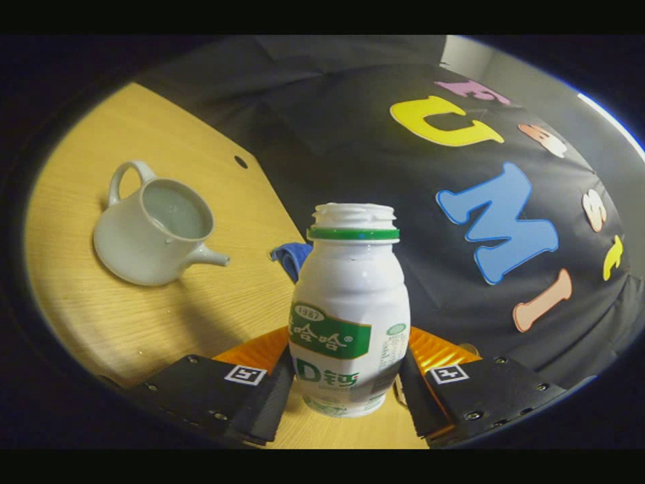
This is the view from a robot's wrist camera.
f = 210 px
Input: Distance to point 273,159 exceeds distance to point 426,292 by how much?
1. 2.9 inches
2. 11.1 inches
3. 1.5 inches
4. 5.7 inches
Output: 4. 5.7 inches
Input: What is the distance between the camera and the bottle at pixel 349,310?
1. 3.0 inches
2. 1.6 inches
Output: 1. 3.0 inches
Input: Can you tell how far point 481,216 is from the camera?
1. 36.5 inches
2. 16.8 inches
3. 79.3 inches
Output: 2. 16.8 inches
Input: Estimate depth: point 298,353.
1. 1.9 inches
2. 1.0 inches
3. 6.7 inches
4. 3.5 inches
Output: 4. 3.5 inches
